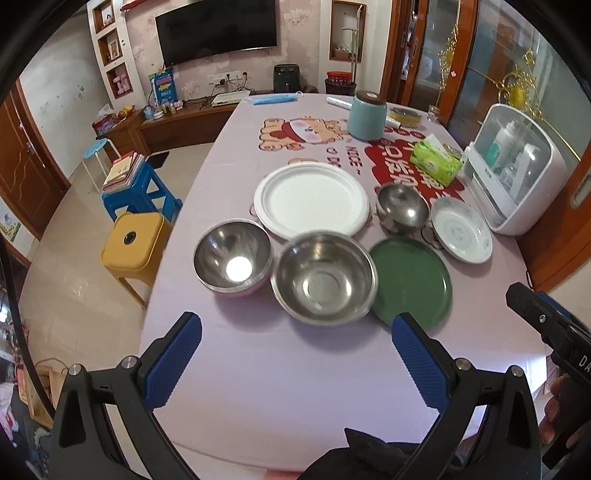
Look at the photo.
1. depth of the patterned plate at pixel (461,229)
Give it in mm. Number only.
417
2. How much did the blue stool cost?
I can't tell what the blue stool cost from this photo.
3. Would you say the green plate at pixel (415,282) lies more than 200 mm from where the camera is? Return a boolean.
True
4. What distance is point (280,195) from the camera at (mm)? Number only.
472
5. Hey, which is nearer the camera, the white plate at pixel (311,200) or the pink tablecloth at pixel (296,388)?
pink tablecloth
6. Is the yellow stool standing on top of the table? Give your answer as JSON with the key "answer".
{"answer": "no"}
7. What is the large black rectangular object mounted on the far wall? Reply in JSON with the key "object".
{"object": "television"}
